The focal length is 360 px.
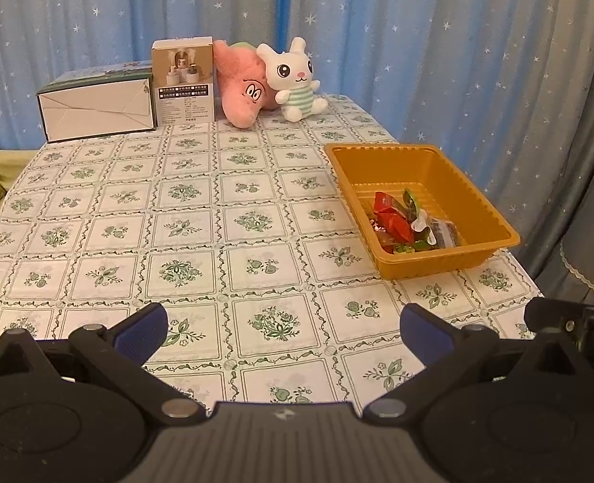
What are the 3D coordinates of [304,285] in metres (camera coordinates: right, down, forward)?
(0.009, 0.052, 0.419)

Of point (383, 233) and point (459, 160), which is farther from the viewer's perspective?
point (459, 160)

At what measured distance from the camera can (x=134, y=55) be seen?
36.08 inches

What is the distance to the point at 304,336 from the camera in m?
0.365

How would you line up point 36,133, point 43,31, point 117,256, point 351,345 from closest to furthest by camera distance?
point 351,345
point 117,256
point 43,31
point 36,133

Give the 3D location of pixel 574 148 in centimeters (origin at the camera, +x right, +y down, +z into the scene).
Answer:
(102.6, -31.8, 97.6)

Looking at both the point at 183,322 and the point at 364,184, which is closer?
the point at 183,322

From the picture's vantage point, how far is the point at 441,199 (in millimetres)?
560

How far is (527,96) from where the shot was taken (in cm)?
96.4

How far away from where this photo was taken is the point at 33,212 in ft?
1.542

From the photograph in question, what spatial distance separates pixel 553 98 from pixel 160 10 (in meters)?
1.300

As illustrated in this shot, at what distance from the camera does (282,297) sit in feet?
1.323

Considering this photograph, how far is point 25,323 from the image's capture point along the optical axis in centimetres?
32.5

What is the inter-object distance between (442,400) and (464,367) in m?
0.016

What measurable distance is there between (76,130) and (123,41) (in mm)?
422

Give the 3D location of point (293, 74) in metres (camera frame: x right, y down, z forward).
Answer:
(-0.006, -0.358, 0.709)

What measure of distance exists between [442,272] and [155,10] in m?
1.024

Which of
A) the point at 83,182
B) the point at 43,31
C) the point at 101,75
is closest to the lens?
the point at 83,182

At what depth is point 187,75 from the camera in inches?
26.61

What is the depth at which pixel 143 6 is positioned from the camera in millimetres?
830

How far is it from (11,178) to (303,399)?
134.0 cm

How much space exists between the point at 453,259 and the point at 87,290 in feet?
1.482
